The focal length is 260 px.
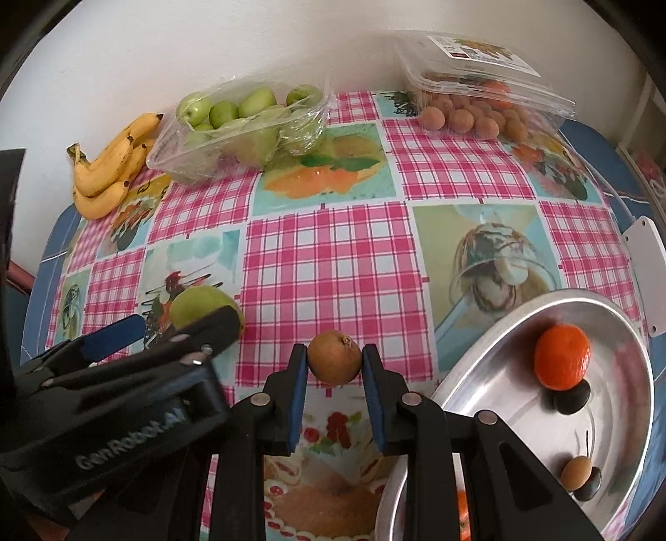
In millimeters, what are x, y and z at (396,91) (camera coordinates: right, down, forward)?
(81, -246, 247)

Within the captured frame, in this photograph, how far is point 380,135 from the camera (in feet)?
0.712

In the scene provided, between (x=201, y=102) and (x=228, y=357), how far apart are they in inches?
10.65

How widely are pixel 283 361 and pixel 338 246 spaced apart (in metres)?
0.085

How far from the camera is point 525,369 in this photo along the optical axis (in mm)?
121

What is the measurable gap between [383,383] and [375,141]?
0.215 m

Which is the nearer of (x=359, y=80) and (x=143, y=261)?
(x=143, y=261)

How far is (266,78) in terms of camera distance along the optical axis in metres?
0.221

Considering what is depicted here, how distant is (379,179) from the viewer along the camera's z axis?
188mm

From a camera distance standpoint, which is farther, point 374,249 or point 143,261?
point 143,261

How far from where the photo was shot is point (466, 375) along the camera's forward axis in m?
0.103

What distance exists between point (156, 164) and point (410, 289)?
242 mm

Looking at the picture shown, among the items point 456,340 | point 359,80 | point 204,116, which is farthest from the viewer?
point 359,80

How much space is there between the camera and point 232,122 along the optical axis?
0.206 metres

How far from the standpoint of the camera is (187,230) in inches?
8.09

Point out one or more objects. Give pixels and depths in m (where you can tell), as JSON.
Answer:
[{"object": "metal tray", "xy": [496, 378], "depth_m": 0.122}, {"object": "mandarin", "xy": [562, 362]}, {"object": "table", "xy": [333, 258], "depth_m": 0.172}, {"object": "small round brown fruit", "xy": [334, 357], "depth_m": 0.108}]

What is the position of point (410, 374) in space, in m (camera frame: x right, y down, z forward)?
(0.046, 0.052, 0.138)

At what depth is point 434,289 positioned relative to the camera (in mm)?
153
